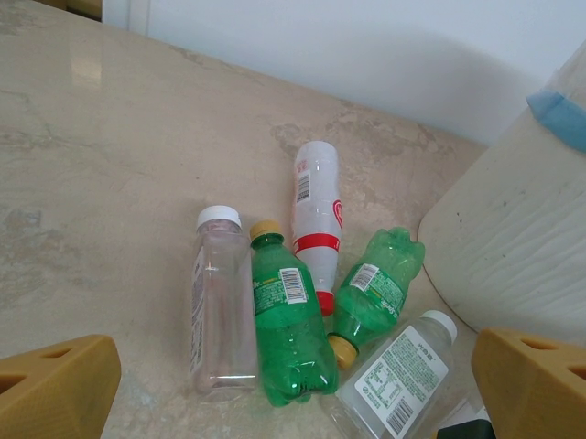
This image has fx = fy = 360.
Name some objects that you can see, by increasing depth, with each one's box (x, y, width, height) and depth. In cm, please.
white plastic bottle: [190, 206, 68, 196]; 24.0 cm
green plastic bottle: [250, 220, 88, 187]; 26.7 cm
white plastic bottle: [321, 310, 136, 129]; 29.0 cm
green plastic bottle: [329, 227, 96, 142]; 33.0 cm
large white cylinder: [419, 44, 167, 300]; 35.4 cm
white plastic bottle: [292, 141, 50, 175]; 37.2 cm

